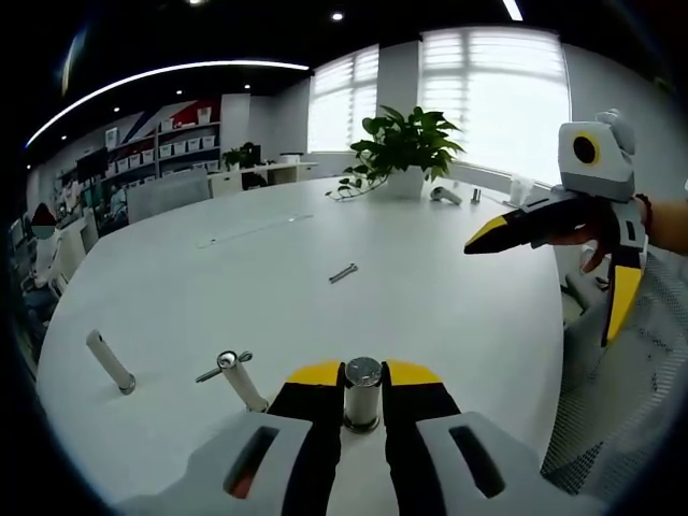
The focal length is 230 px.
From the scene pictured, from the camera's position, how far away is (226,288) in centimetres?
26.7

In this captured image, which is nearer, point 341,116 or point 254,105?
point 341,116

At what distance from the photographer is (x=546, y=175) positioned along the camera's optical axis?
59.57 inches

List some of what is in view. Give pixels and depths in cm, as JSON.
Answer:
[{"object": "white table", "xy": [430, 301], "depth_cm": 26.6}, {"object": "fitted cotter pin", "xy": [212, 373], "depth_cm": 9.9}]

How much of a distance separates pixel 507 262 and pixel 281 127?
542.0 centimetres

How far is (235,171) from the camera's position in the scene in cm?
243.0

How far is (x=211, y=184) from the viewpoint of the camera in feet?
7.184

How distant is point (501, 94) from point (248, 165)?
345.7cm

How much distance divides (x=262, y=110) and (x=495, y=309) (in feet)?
19.438

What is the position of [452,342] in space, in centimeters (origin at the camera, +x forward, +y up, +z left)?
(20.4, -7.9, -9.2)

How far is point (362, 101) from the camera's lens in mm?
2755

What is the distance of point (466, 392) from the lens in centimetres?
15.1

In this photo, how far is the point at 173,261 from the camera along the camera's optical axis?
0.322 meters

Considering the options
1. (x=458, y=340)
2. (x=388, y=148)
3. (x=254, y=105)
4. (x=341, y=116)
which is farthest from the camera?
(x=254, y=105)

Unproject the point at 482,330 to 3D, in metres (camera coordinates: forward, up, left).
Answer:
(0.217, -0.075, -0.135)

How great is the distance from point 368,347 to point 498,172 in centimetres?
237.0

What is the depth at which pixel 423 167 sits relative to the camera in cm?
69.9

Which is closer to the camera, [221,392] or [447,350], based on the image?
[221,392]
